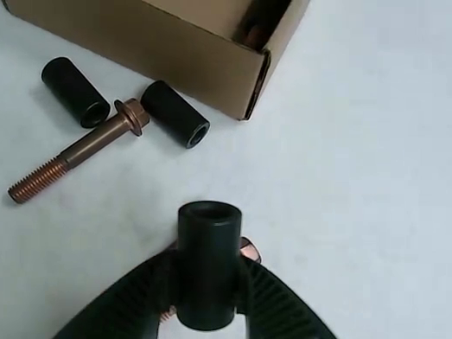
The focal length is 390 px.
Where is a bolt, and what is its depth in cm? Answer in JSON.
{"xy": [130, 118], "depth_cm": 18.8}
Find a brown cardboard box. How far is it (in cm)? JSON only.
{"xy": [177, 42], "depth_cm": 18.0}
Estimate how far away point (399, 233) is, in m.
0.201
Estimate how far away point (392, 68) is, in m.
0.235
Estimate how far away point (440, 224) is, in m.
0.205
